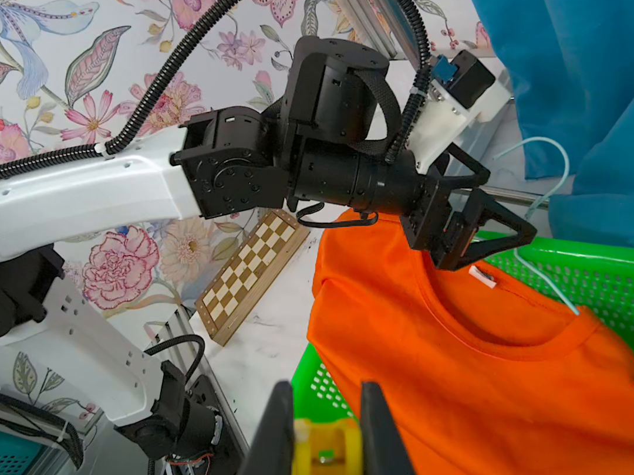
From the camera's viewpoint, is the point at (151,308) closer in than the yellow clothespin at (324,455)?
no
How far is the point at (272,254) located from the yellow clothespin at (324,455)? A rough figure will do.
64 centimetres
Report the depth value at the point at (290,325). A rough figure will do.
64 centimetres
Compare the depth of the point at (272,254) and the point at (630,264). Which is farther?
the point at (272,254)
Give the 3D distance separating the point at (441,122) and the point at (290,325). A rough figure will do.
43 centimetres
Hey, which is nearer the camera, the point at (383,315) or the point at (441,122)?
the point at (441,122)
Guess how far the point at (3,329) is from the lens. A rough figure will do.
33 centimetres
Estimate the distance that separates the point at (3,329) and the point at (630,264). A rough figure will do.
49 centimetres
